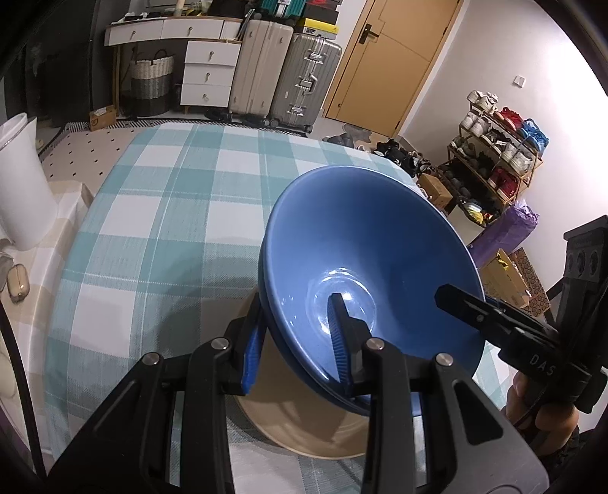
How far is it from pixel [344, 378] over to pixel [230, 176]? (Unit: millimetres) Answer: That's roughly 379 mm.
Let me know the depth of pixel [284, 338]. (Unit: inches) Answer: It's 3.6 in away.
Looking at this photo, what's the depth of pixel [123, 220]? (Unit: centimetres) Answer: It's about 26.2 cm away.
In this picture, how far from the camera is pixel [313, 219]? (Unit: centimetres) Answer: Close to 17.0 cm.
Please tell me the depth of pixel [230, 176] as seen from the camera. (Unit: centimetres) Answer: Somewhere near 38.8 cm.
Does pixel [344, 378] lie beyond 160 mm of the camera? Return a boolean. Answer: False
